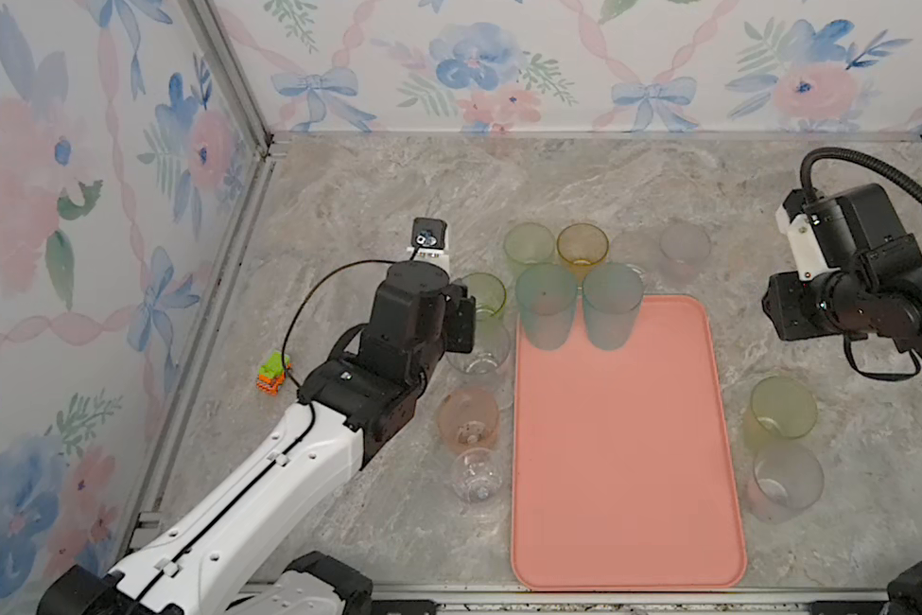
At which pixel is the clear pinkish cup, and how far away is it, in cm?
(785, 481), 84.5 cm
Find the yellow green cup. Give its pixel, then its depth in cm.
(773, 414), 91.0 cm
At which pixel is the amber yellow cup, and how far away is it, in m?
(584, 238), 1.027 m
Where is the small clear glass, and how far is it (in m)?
(477, 477), 0.867 m
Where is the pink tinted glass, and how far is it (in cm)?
(468, 421), 90.7 cm
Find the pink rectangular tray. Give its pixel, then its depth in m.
(623, 480), 0.858 m
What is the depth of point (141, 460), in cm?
93.2
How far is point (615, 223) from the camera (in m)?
1.132
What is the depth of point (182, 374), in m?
1.007
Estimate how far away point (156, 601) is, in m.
0.417
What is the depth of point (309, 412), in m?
0.556
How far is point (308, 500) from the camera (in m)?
0.521
